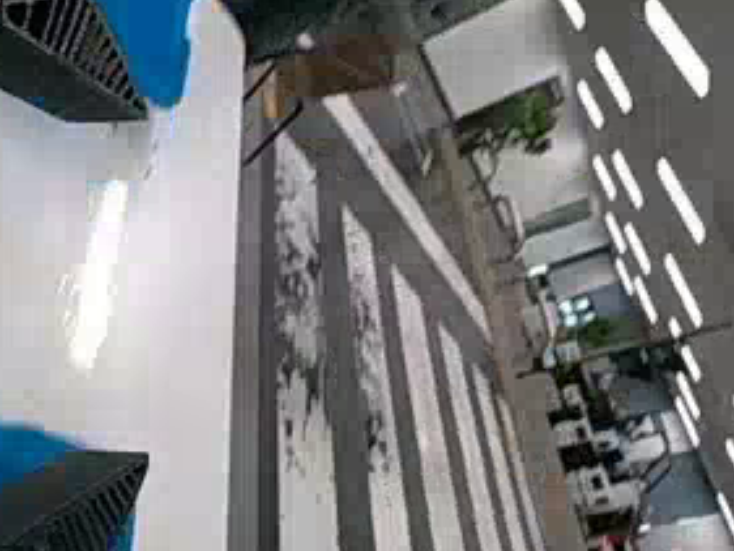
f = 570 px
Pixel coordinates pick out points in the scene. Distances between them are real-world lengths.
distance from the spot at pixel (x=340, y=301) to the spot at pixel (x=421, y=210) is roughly 2.41 metres
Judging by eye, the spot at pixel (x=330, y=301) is 2.83 metres from the camera.
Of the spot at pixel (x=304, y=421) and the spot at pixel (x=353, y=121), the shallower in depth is the spot at pixel (x=304, y=421).
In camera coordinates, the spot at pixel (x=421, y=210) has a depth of 5.16 metres.
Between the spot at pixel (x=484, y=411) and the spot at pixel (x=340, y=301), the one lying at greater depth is the spot at pixel (x=484, y=411).
